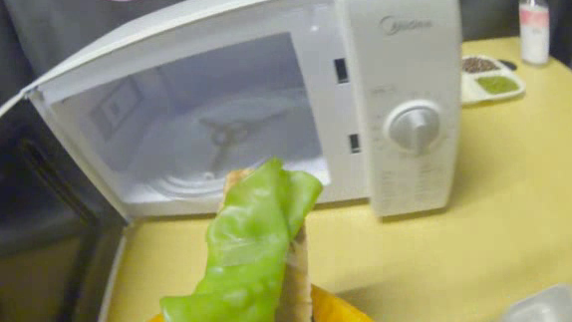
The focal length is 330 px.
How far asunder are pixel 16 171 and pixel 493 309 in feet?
1.62

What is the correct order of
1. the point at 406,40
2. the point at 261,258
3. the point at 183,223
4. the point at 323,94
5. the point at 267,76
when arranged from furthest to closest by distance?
1. the point at 267,76
2. the point at 183,223
3. the point at 323,94
4. the point at 406,40
5. the point at 261,258

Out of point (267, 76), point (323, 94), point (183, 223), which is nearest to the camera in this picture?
point (323, 94)

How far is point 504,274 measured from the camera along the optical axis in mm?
237

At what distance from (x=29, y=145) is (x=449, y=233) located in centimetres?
46.1

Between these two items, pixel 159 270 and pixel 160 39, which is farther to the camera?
pixel 159 270

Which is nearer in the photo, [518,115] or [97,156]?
[97,156]

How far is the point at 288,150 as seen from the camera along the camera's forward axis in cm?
38.4

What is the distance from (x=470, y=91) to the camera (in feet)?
1.51

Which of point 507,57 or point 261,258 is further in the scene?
point 507,57

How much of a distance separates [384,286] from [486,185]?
18.7 centimetres

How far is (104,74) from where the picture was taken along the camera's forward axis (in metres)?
0.25

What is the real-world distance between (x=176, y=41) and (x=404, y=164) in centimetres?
22.6

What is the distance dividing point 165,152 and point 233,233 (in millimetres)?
348

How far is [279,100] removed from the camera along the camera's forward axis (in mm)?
458

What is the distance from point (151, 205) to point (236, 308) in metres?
0.34

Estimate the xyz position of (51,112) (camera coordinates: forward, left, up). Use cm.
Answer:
(27.2, 25.1, 5.9)

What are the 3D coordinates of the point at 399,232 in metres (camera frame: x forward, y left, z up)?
(0.315, -0.120, -0.086)

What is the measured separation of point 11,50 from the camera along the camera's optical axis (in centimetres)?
56.8

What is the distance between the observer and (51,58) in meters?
0.59

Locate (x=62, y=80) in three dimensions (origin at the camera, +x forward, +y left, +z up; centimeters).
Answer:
(25.1, 22.1, 9.1)

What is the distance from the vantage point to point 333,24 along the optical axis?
21.2cm

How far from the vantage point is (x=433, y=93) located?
21.7 cm
